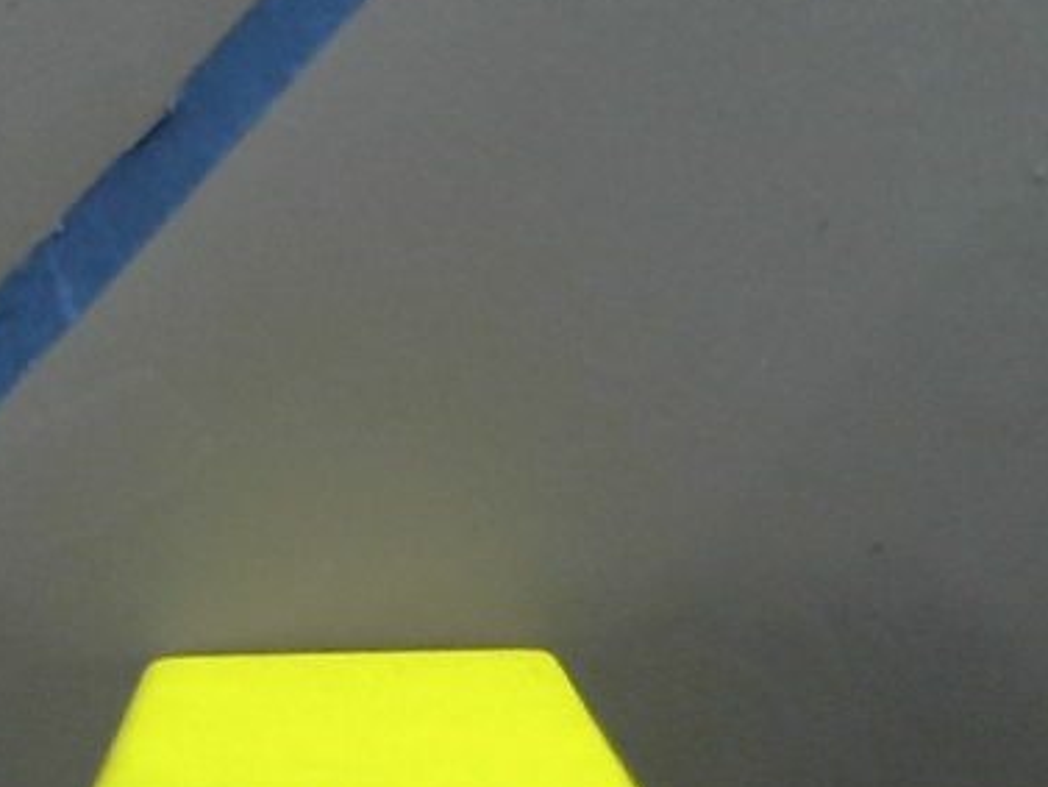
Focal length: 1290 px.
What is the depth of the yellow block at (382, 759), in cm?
12.5
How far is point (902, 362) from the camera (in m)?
0.16
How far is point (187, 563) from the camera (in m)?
0.16
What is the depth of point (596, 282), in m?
0.16
